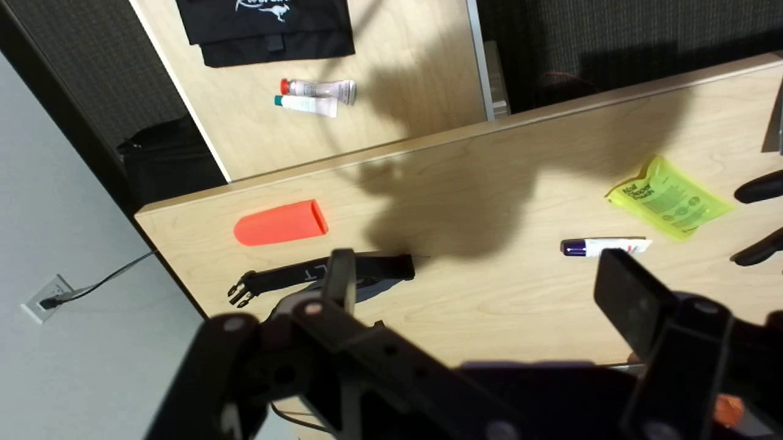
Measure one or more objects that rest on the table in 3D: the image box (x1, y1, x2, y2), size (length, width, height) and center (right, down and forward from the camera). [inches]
1. yellow plastic pouch: [606, 156, 733, 241]; [3.7, 2.2, 0.8]; [10.4, -0.7, 16.8] in

